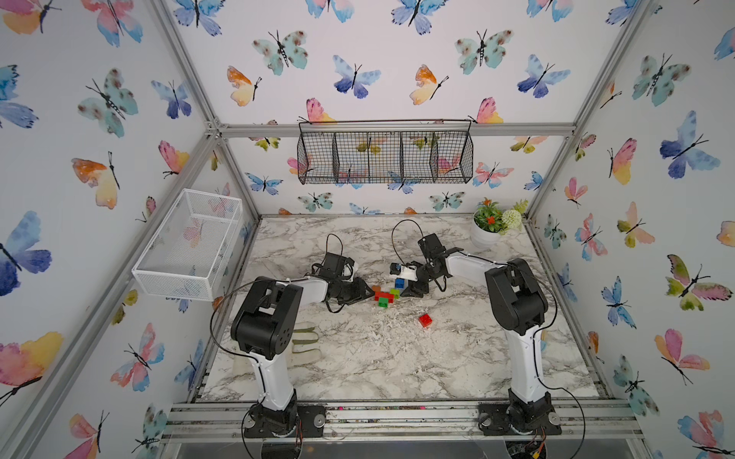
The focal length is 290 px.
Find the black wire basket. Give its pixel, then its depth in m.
(341, 152), 1.002 m
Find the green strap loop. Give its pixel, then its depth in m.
(302, 341), 0.890 m
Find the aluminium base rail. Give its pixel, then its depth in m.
(187, 423), 0.761 m
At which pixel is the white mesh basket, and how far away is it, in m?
(193, 244), 0.880 m
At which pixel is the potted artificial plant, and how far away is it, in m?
(490, 221), 1.003 m
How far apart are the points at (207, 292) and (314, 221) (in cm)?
61.6
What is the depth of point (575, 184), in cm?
99.0
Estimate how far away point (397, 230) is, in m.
1.191
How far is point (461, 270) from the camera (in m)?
0.721
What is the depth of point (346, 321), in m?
0.935
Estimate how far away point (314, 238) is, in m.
1.164
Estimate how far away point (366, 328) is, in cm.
92.0
